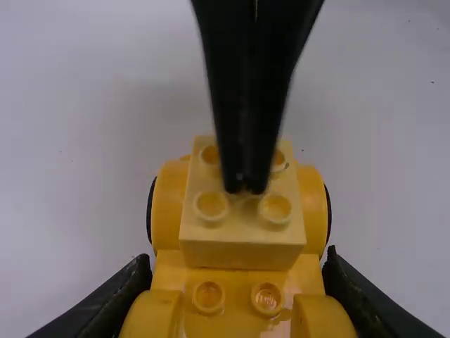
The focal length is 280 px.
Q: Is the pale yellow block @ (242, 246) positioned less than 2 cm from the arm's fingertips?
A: No
